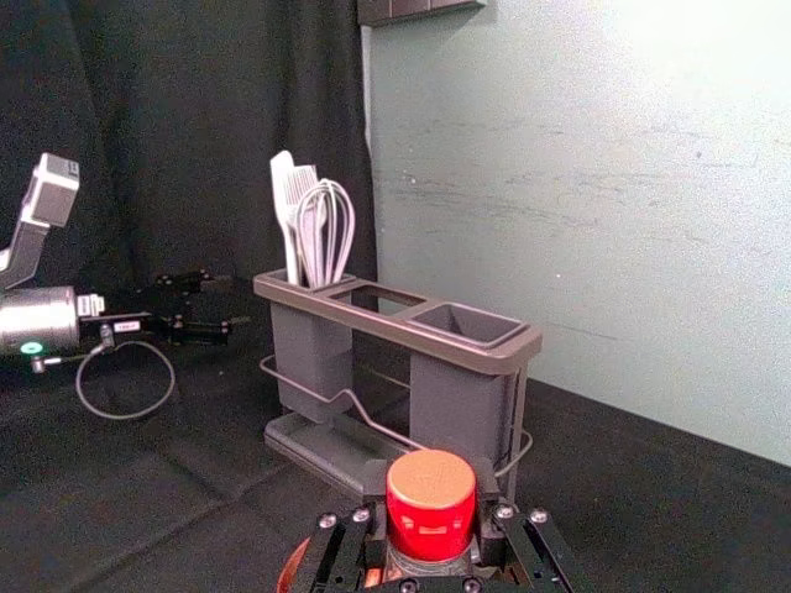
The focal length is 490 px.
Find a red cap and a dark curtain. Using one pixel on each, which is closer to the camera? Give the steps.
Red cap: pixel (433, 504), depth ≈ 13.2 cm
Dark curtain: pixel (209, 162), depth ≈ 90.4 cm
Comparison: 13.2 < 90.4
Answer: red cap
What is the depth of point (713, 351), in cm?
70.9
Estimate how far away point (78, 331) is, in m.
0.44
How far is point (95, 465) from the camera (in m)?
0.42
